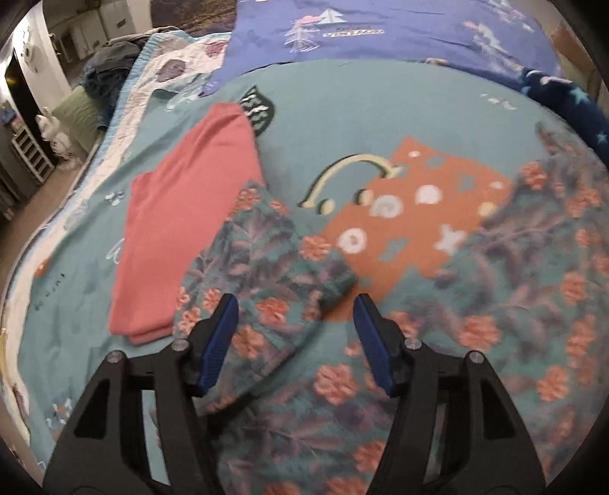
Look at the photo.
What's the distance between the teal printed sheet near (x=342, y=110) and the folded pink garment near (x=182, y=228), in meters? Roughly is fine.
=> 0.20 m
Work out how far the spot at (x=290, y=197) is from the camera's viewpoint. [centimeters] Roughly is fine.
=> 19 cm
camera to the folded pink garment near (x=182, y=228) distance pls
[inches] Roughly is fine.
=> 8 in
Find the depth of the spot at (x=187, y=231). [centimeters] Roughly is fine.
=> 19 cm
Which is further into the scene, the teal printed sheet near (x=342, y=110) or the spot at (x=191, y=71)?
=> the spot at (x=191, y=71)
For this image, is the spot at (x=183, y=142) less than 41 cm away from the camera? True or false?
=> true
